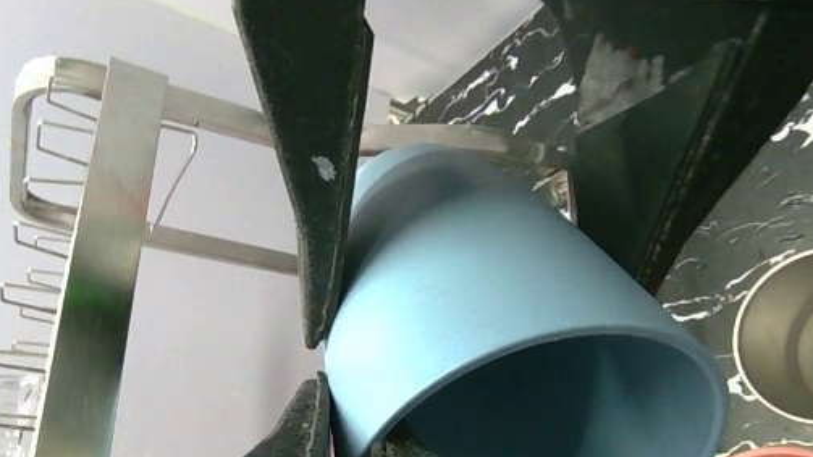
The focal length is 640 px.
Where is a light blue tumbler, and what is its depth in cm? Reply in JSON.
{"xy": [490, 330], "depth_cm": 10.6}
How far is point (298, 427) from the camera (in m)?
0.113
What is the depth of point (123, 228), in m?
0.302
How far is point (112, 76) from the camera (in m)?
0.321
